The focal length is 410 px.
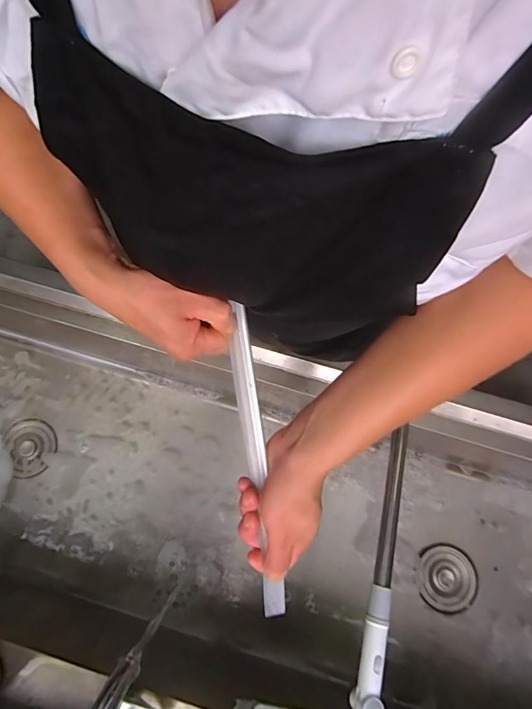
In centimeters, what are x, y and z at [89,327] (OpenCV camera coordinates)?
(-27.1, -4.2, 63.2)

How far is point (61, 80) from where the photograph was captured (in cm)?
19.8

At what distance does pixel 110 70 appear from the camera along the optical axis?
186mm

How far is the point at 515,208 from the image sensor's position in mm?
200

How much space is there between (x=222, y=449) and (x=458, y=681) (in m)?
0.543

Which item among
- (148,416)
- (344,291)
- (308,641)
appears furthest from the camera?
(148,416)

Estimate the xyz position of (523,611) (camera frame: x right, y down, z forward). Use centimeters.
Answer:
(44.0, 44.0, 72.0)

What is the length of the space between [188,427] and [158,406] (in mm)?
73

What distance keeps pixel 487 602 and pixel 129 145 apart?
87.0 centimetres

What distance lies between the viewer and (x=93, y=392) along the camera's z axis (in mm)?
816

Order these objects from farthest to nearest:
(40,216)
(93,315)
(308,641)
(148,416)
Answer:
(148,416) → (308,641) → (93,315) → (40,216)

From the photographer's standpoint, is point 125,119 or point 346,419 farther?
point 346,419

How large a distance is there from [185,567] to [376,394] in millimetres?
551

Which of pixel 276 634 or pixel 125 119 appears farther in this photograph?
pixel 276 634

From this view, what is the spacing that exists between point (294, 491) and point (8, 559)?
2.133 feet

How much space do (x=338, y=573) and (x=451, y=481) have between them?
271 mm

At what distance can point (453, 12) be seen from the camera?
0.429 feet

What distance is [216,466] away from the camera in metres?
0.804

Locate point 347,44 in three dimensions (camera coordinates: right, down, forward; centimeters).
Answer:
(2.8, -10.8, 14.4)

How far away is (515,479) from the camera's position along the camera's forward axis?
78.4 centimetres

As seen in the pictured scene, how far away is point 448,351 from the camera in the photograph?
1.096 feet

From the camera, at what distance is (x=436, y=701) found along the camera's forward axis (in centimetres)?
67.3

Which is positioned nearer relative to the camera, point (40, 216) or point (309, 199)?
point (309, 199)
